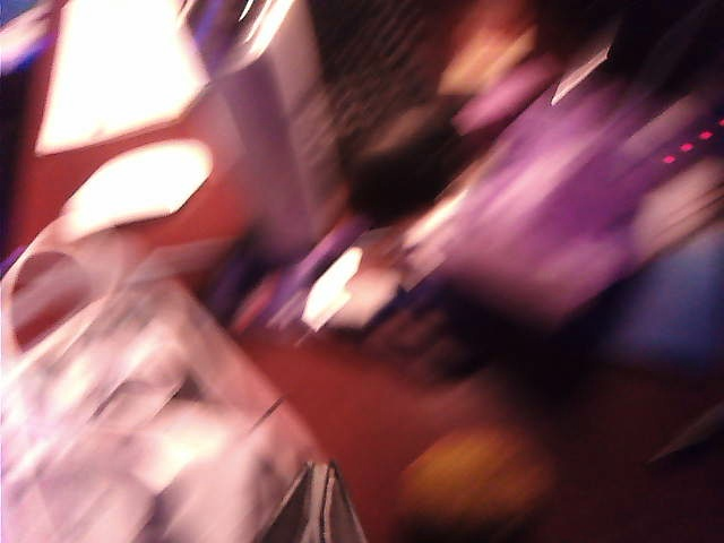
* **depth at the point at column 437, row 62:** 51 centimetres
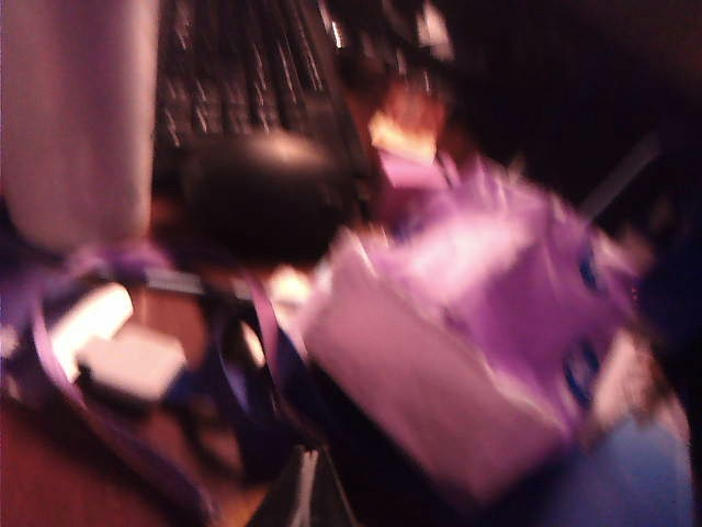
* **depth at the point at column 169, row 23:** 41 centimetres
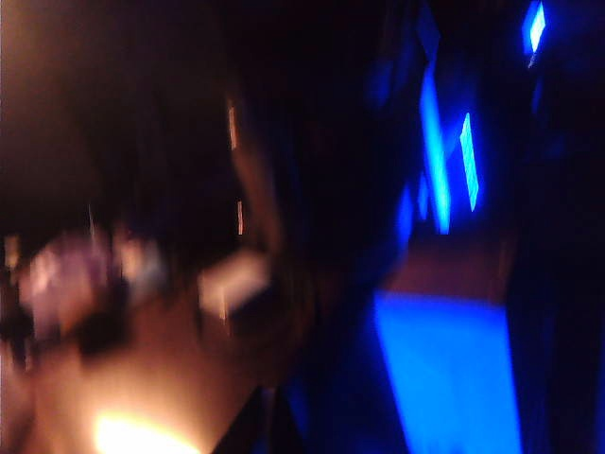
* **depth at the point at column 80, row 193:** 80 centimetres
